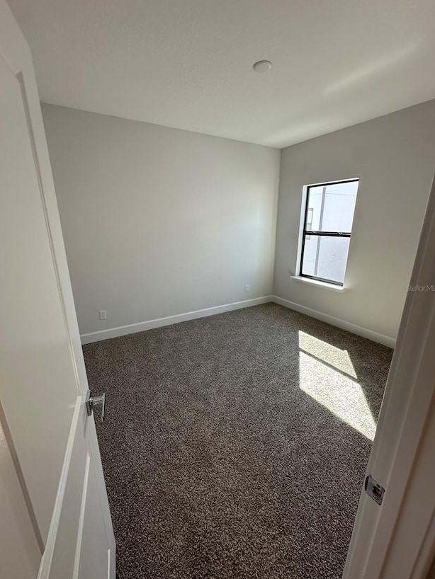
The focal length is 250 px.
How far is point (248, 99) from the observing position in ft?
7.52

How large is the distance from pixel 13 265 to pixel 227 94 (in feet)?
8.08

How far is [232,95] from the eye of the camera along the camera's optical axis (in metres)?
2.22

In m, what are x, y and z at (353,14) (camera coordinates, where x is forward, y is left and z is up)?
(1.36, -0.74, 1.50)

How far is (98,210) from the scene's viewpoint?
2.81 m

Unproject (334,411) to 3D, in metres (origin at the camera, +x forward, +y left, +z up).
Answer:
(2.04, -0.94, -0.99)

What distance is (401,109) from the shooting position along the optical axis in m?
2.51

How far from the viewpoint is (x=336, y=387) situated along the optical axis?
7.58ft

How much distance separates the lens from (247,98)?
2264 mm

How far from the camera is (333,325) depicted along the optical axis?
3583 mm

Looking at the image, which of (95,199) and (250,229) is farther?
(250,229)

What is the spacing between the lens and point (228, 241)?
382cm

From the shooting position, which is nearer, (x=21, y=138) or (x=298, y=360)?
(x=21, y=138)

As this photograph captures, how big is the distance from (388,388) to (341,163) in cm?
338

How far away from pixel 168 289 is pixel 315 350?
80.6 inches

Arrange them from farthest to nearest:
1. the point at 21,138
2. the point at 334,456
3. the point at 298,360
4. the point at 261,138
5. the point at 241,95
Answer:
the point at 261,138 > the point at 298,360 > the point at 241,95 > the point at 334,456 > the point at 21,138

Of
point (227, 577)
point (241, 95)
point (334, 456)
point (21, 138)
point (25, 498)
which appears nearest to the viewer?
point (25, 498)

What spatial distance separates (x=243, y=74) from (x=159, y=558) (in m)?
3.02

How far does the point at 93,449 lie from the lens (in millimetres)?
970

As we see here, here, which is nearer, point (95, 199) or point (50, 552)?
point (50, 552)

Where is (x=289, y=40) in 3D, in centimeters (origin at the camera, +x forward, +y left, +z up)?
(155, -45, 156)

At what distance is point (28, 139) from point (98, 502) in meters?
1.21

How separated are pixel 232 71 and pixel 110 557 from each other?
290 centimetres
